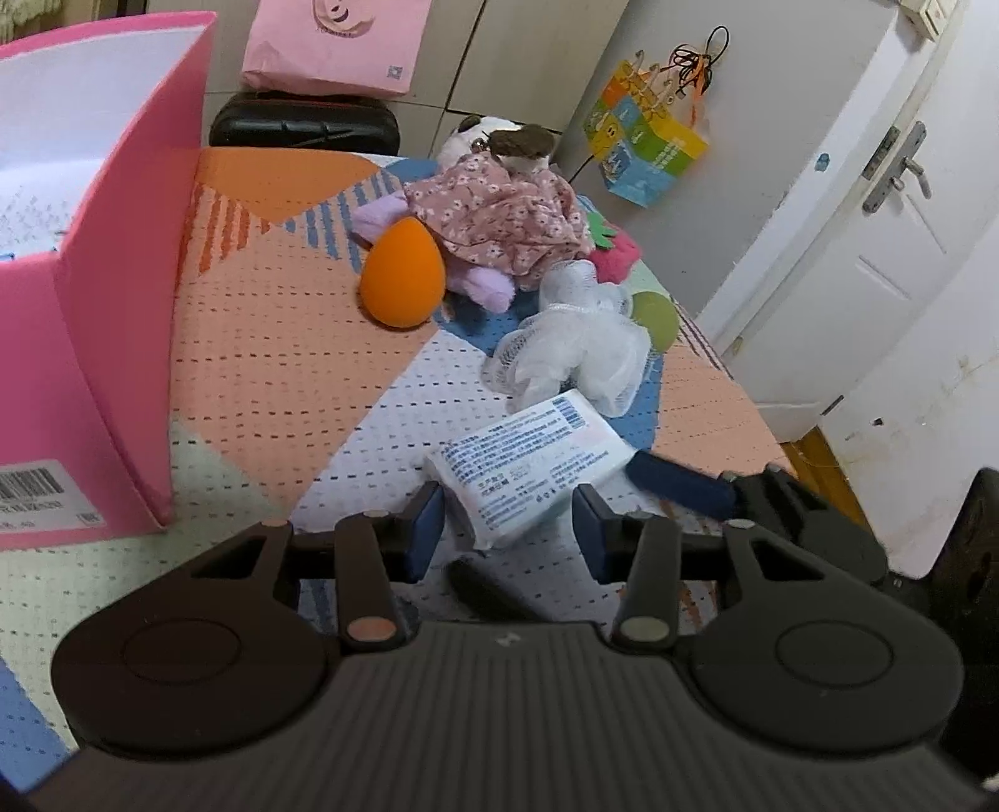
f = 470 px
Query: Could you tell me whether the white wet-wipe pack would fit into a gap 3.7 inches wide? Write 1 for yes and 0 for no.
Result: 1
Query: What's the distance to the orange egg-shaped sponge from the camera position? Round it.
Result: roughly 8 inches
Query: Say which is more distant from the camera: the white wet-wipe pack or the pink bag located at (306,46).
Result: the pink bag
